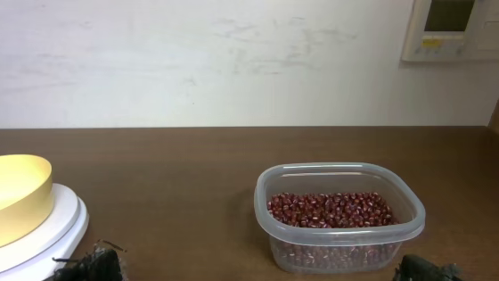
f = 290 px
side-to-side offset of the pale-yellow bowl @ column 15, row 175 from fingertips
1: right by 282 mm
2: left by 282 mm

2

how far forward along the approach axis is the pale-yellow bowl @ column 15, row 175 relative to the finger tips
1: 217 mm
2: 673 mm
3: 382 mm

1

